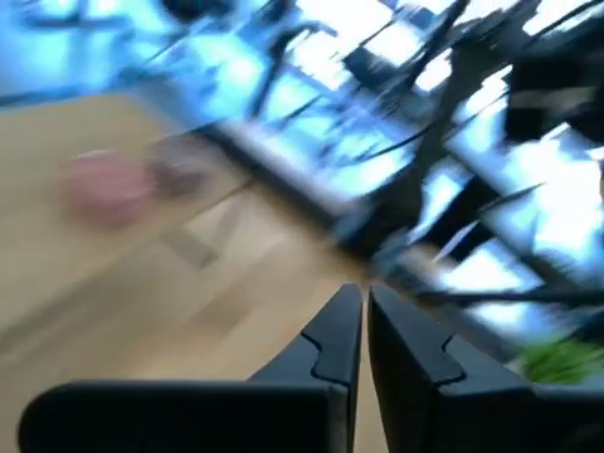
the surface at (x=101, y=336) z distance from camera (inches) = 17.2
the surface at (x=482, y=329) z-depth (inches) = 27.6
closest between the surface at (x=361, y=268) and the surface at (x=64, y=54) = surface at (x=361, y=268)
